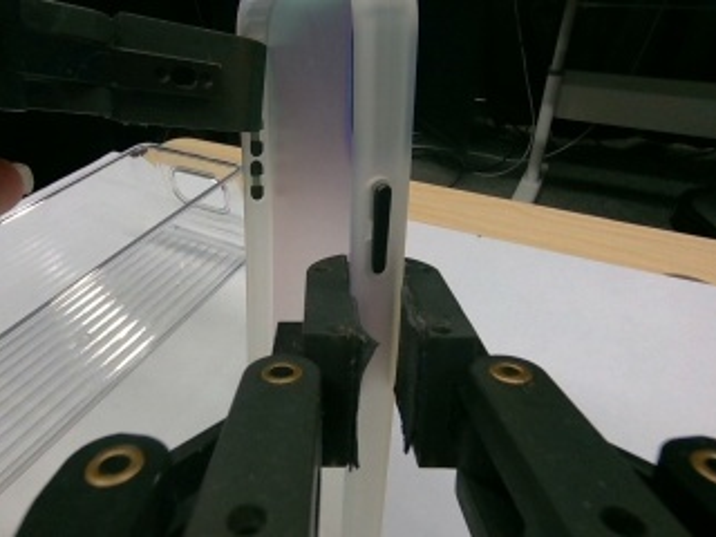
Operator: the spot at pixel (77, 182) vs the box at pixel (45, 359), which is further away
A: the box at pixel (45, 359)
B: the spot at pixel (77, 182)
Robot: B
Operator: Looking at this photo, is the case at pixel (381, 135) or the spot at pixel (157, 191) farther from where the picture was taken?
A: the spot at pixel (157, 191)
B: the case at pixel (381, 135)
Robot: A
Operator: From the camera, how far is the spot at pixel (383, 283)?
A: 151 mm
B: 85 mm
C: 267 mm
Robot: B
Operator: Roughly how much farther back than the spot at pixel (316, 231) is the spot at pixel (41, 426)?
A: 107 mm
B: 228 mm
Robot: A
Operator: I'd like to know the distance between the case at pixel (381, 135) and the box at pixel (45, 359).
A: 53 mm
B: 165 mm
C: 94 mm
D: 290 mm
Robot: D
